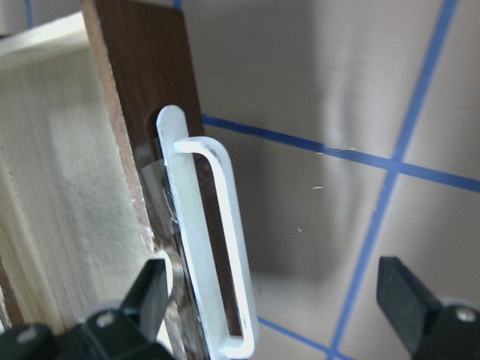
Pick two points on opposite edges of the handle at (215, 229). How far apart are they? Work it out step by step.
Physical size ≈ 3.8 cm
Edge pixels: (182, 237), (241, 224)
Size in the image = sqrt((241 - 182)^2 + (237 - 224)^2) = 60 px
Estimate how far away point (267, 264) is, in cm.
40.1
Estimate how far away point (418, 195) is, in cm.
30.0
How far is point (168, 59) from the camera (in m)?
0.211
